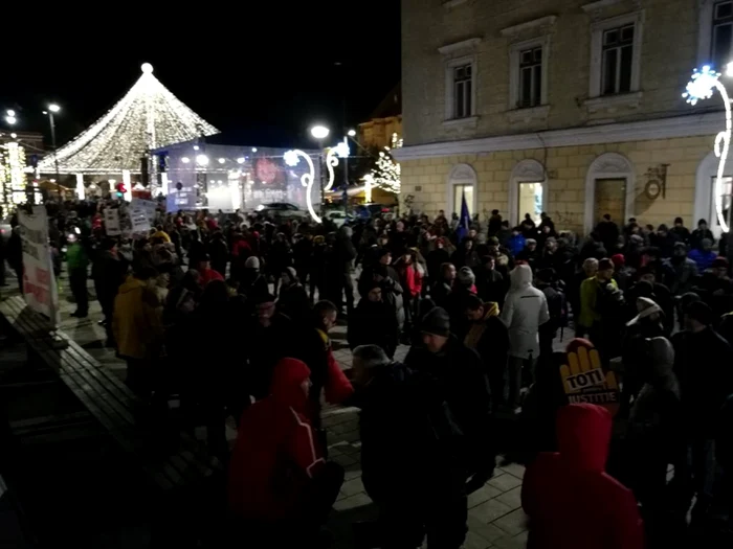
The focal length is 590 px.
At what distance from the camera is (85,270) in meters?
11.8

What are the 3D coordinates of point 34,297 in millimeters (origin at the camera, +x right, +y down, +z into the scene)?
(-5579, 387, 9828)

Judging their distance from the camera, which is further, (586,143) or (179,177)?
(179,177)

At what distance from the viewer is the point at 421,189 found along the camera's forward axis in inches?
926

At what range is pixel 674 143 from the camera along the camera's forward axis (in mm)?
15516

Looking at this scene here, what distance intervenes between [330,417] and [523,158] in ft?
48.6

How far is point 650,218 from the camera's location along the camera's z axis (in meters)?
16.3

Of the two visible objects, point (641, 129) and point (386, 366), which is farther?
point (641, 129)

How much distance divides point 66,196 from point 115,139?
28.6 m

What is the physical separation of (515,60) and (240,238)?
1176 cm

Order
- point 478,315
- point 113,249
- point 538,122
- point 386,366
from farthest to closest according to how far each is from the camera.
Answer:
point 538,122
point 113,249
point 478,315
point 386,366

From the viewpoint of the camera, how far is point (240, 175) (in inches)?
1056

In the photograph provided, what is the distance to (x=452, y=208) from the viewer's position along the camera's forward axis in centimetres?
2222

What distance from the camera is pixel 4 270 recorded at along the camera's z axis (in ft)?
52.0

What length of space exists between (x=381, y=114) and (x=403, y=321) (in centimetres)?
5641

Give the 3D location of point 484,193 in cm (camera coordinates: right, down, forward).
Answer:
(419, -287, 2083)

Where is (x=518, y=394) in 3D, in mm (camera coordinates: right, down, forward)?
(1779, 1406, 6840)

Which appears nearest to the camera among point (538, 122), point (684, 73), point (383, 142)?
point (684, 73)

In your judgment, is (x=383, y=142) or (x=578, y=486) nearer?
(x=578, y=486)

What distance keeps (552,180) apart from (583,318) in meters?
11.7

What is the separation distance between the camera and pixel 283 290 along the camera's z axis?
807 centimetres

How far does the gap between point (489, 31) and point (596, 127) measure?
568 centimetres

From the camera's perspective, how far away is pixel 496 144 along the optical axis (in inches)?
787
